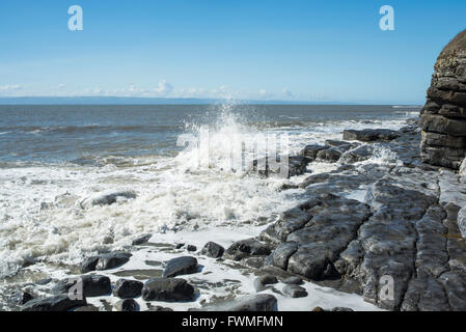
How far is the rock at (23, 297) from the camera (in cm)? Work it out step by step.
Edges: (14, 297), (34, 297)
Actual size ≈ 25.7 cm
Size in the image = 34 - 14 = 20 px
Focal length ≈ 340 px
Depth = focal length × actual size / size in the image = 340 × 25.7 / 20 = 436.9 cm
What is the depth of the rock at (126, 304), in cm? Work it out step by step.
Edges: (115, 305), (139, 305)
Actual size ≈ 27.8 cm
Size in the image = 139 - 115 = 24 px
Depth = focal length × actual size / size in the image = 340 × 27.8 / 24 = 393.8 cm
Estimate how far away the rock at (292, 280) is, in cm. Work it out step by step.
Edges: (281, 280), (303, 281)
Actual size ≈ 29.2 cm
Size in the image = √((303 - 281)² + (281 - 280)²) = 22 px
Depth = focal length × actual size / size in the image = 340 × 29.2 / 22 = 451.3 cm
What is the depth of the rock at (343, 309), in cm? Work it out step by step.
Edges: (330, 309), (353, 310)
Actual size ≈ 26.3 cm
Size in the image = √((353 - 330)² + (310 - 309)²) = 23 px
Depth = focal length × actual size / size in the image = 340 × 26.3 / 23 = 388.8 cm
